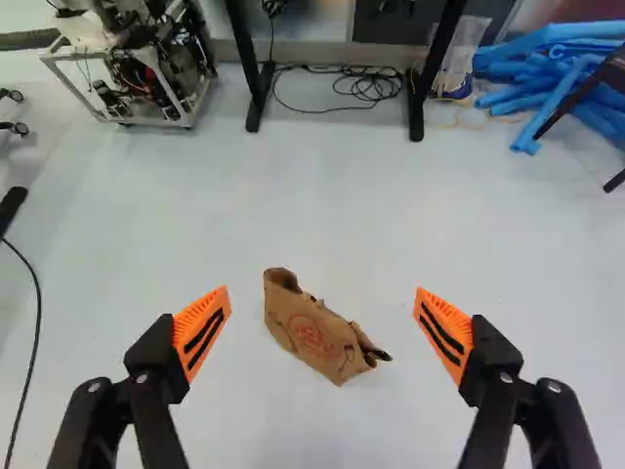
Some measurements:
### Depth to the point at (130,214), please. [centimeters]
Its depth is about 108.5 centimeters.

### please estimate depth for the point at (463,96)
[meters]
About 1.294 meters.

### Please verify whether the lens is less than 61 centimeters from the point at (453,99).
No.

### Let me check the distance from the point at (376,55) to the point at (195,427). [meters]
I get 2.015 meters.

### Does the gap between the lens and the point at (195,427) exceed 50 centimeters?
Yes.

